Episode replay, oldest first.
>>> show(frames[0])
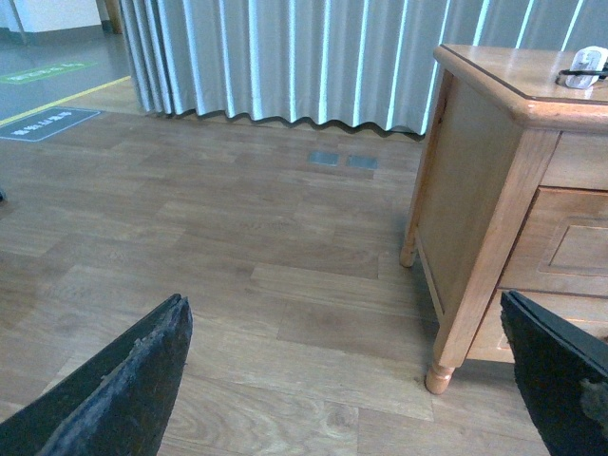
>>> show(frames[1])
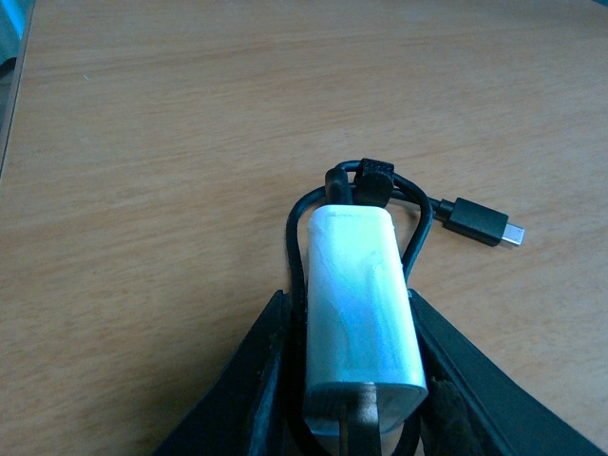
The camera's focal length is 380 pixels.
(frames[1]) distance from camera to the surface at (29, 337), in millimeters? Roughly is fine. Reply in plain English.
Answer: Roughly 116 mm.
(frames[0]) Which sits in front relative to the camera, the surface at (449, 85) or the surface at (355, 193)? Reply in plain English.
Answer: The surface at (449, 85) is closest.
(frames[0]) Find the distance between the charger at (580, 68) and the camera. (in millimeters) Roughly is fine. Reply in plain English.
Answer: The charger at (580, 68) sits about 407 mm away.
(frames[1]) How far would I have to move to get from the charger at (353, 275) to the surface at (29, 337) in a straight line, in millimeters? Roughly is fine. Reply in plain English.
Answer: 103 mm
